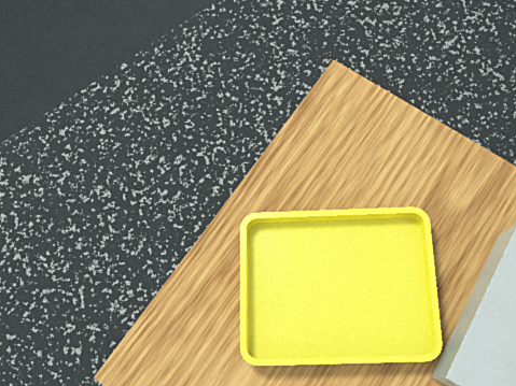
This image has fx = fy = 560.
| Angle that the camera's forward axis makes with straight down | 18° |
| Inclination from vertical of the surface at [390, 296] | 90° |
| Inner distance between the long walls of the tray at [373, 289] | 9 cm |
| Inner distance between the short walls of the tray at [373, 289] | 11 cm |
